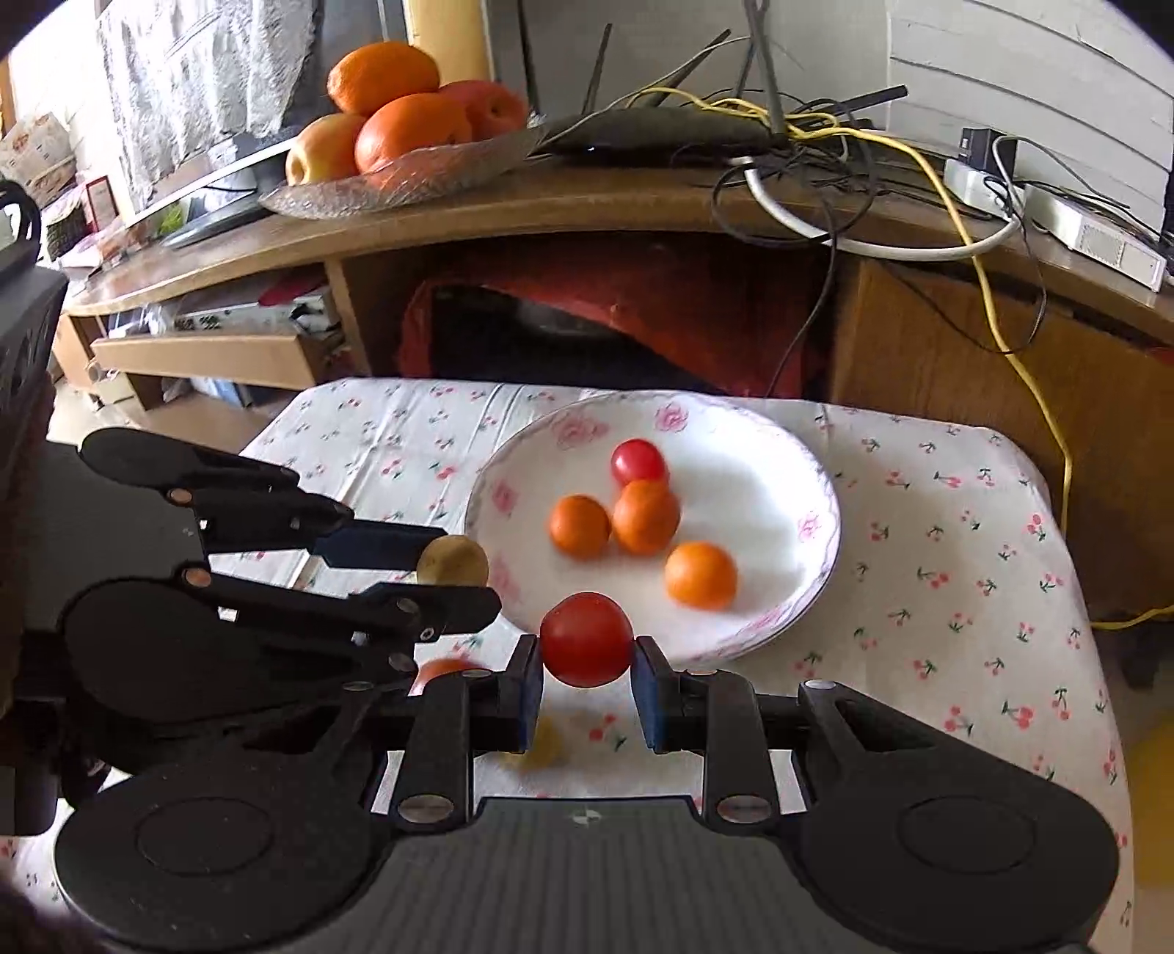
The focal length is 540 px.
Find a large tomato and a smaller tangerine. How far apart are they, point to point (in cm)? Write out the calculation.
Large tomato: at (585, 637), depth ~ 14.4 cm
Smaller tangerine: at (580, 528), depth ~ 26.1 cm
Difference across the image ~ 2.7 cm
Depth difference = 26.1 - 14.4 = 11.7 cm
Total distance = sqrt(difference across the image**2 + depth difference**2) = sqrt(2.7**2 + 11.7**2) = 12.0 cm
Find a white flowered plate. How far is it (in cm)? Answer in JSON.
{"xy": [752, 488], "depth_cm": 29.1}
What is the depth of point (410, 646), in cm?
14.5
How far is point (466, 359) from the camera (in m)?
0.475
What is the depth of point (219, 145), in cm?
51.5
